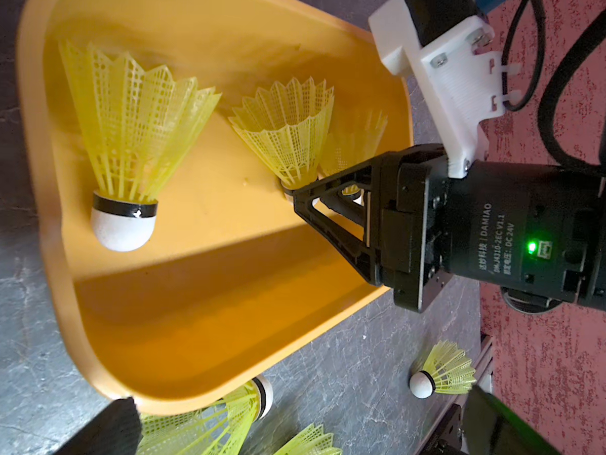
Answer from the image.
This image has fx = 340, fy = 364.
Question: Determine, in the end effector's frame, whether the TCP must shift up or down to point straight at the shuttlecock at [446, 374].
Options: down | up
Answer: down

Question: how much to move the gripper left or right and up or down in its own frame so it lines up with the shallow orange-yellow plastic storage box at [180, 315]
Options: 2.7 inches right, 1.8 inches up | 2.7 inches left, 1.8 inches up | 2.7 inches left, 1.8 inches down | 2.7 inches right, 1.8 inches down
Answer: 2.7 inches left, 1.8 inches down

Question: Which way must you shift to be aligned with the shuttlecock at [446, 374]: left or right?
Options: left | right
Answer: right

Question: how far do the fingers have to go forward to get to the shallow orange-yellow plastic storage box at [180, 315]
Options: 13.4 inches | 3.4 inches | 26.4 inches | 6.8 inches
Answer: 3.4 inches

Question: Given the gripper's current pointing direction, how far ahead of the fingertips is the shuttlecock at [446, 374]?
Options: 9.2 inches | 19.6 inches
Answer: 9.2 inches

